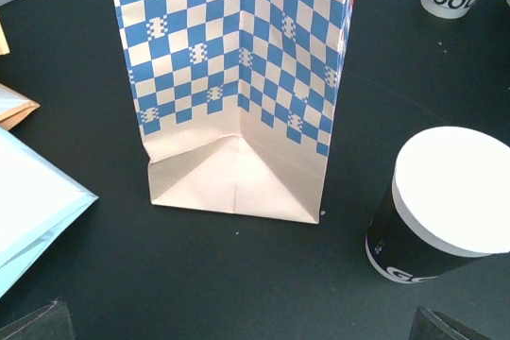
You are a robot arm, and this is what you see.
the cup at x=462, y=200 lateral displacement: right by 13.0 cm
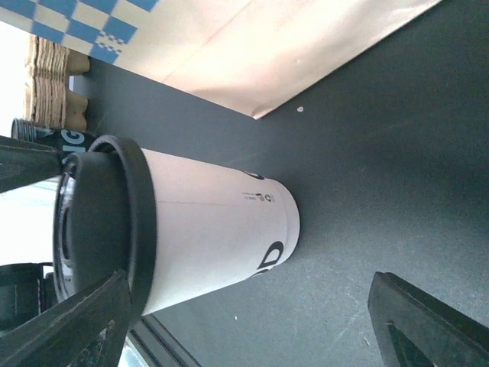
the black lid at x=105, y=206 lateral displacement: left by 5.2 cm
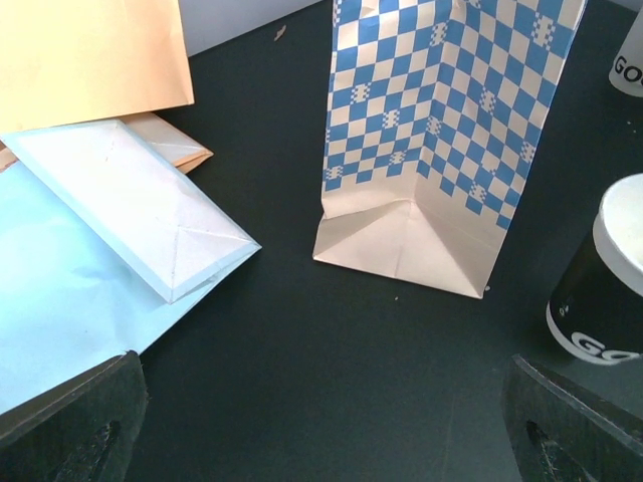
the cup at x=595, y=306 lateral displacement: right by 16.0 cm
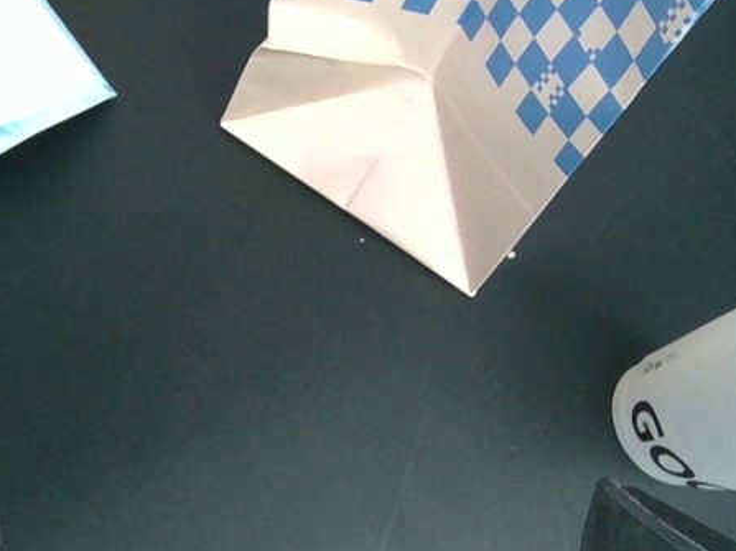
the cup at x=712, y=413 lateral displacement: right by 16.0 cm
